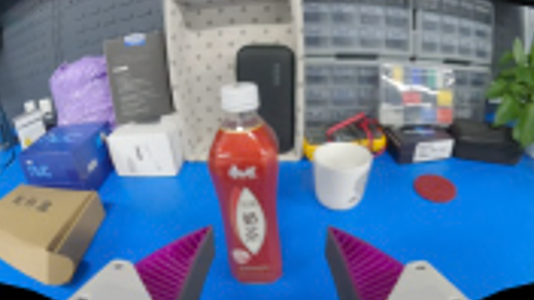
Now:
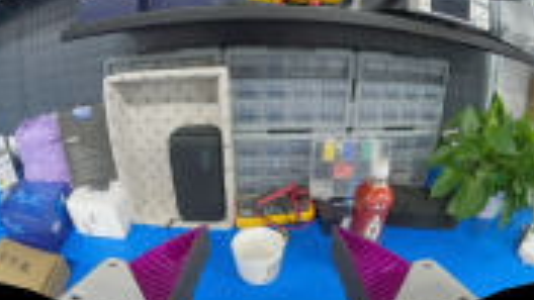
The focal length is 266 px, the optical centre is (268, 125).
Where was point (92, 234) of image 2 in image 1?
[135, 175]
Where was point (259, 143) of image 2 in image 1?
[326, 69]
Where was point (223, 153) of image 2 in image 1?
[295, 67]
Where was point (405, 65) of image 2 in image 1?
[456, 0]
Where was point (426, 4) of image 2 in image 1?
out of view
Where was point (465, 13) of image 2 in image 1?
out of view
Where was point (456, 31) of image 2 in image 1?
out of view
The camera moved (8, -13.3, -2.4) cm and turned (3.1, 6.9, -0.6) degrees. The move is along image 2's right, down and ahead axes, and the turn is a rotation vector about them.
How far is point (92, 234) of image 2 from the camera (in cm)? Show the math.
Same point in image 1: (135, 175)
Lens distortion: too large to triangulate
Depth by eye: about 49.0 cm
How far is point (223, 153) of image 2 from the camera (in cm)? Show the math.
Same point in image 1: (295, 67)
Lens distortion: small
With the camera's turn undone = (295, 67) rotated by (-3.1, -6.9, 0.6) degrees = (263, 82)
Shift in y = 82 - 153 = -71 px
Pixels from centre = 82 - 125 = -43 px
Depth = (focal length * move down - pixels from centre * move ahead) / shift = (266 * (-13.3) - (-43) * (-2.4)) / (-71) = (-3537.8 - 103.2) / (-71) = -3641 / (-71) = 51.3 cm
